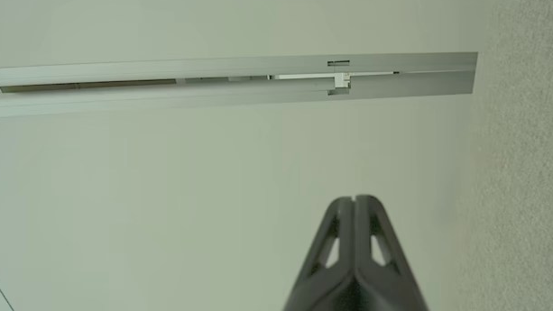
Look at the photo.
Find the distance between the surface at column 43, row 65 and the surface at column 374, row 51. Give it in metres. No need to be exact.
Just about 0.53 metres.
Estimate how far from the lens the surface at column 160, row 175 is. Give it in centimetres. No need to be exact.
Close to 87 centimetres.
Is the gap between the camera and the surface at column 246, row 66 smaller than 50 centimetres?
No
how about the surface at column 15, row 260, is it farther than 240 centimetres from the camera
No
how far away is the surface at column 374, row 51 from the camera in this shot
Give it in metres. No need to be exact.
0.70 metres from the camera.
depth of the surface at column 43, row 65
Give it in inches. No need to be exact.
Roughly 30 inches.
